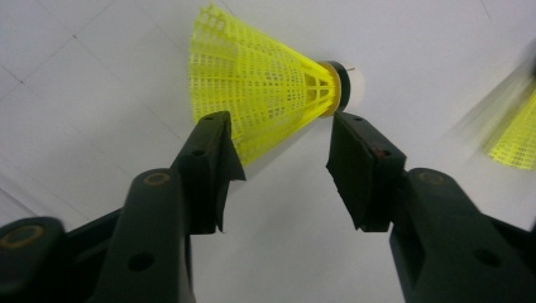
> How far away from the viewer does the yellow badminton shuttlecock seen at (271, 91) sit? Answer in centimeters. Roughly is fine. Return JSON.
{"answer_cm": 12}
